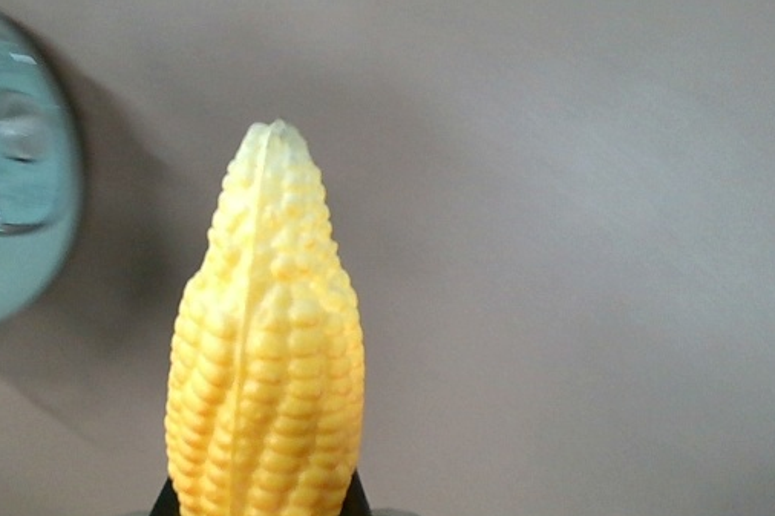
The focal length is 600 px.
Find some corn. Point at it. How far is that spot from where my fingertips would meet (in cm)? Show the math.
Where the fingertips would meet: pixel (268, 481), depth ≈ 16.4 cm
Corn: pixel (267, 351), depth ≈ 11.1 cm
Ahead = object depth - fingertip depth = 11.1 - 16.4 = -5.3 cm
Right of the fingertips ≈ 0.3 cm
Down from the fingertips ≈ -4.4 cm
Total distance = √(ahead² + right² + down²) = √((-5.3)² + 0.3² + (-4.4)²) = 6.9 cm
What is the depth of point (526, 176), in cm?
36.3
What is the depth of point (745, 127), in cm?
33.0
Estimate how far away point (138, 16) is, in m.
0.396
